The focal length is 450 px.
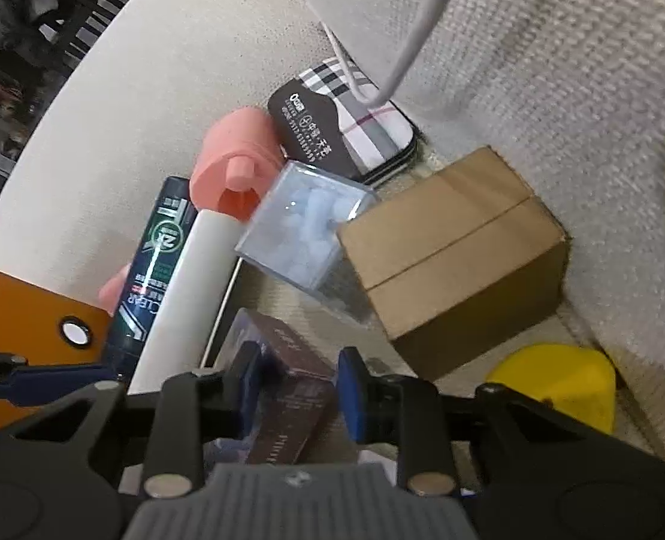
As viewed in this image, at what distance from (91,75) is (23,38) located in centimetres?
168.8

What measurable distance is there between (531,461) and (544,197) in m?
0.07

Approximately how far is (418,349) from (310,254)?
5.6cm

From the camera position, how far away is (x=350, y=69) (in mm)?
222

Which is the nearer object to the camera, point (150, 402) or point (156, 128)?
point (150, 402)

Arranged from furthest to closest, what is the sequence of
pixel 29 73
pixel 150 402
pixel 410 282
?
pixel 29 73
pixel 410 282
pixel 150 402

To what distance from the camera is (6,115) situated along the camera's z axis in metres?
3.85

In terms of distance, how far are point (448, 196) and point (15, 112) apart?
18.196 ft

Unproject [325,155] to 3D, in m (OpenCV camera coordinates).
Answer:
(-0.003, -0.056, 0.214)

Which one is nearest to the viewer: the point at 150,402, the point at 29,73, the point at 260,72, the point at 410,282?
the point at 150,402

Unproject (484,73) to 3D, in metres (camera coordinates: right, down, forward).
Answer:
(0.037, -0.047, 0.096)

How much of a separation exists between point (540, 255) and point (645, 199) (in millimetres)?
40

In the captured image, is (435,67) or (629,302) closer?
(629,302)

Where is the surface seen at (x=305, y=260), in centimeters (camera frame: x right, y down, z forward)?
(-1.0, -0.3, 16.2)

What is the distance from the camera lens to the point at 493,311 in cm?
12.4

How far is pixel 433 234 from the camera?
120 mm

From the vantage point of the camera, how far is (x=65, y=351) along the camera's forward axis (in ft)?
0.80

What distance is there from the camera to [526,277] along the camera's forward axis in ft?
0.37

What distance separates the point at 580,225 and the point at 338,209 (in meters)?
0.09

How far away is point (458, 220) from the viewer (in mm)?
119

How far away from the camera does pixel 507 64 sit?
3.29 inches

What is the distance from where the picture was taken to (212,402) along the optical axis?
0.09m

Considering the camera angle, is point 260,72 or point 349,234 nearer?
point 349,234
